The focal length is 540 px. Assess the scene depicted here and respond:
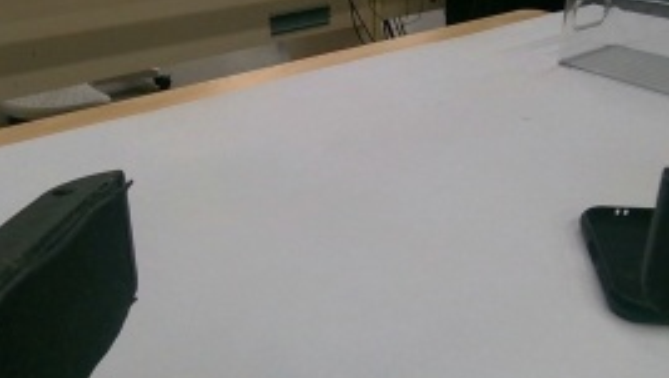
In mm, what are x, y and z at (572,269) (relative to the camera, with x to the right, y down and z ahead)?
(112, 38, 259)

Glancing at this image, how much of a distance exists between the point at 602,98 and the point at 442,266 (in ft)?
0.869

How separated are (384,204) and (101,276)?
0.794ft

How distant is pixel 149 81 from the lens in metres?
2.070

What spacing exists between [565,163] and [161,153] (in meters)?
0.269

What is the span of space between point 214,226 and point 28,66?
1.262 meters

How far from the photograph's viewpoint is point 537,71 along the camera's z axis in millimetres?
498

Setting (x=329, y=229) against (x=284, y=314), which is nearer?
(x=284, y=314)

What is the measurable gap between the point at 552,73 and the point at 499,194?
0.752 feet

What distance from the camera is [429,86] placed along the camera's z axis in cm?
47.2

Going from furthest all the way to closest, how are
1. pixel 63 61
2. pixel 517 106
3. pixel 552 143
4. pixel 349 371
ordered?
pixel 63 61, pixel 517 106, pixel 552 143, pixel 349 371

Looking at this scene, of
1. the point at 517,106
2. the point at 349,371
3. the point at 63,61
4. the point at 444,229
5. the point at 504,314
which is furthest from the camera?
the point at 63,61

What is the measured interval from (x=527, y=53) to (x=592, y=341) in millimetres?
395

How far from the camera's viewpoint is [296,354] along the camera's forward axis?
0.219 meters

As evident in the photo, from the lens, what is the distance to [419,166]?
1.153 ft

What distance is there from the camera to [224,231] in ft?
0.966

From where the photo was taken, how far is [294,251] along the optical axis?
27.7 cm

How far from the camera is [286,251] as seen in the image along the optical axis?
10.91 inches

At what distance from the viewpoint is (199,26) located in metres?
1.490

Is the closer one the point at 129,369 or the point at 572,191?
the point at 129,369

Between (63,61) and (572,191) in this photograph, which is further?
(63,61)

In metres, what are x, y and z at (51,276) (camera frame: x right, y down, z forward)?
(-0.035, 0.011, 0.067)

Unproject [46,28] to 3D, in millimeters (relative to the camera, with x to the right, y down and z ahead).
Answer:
(-703, -391, 1286)
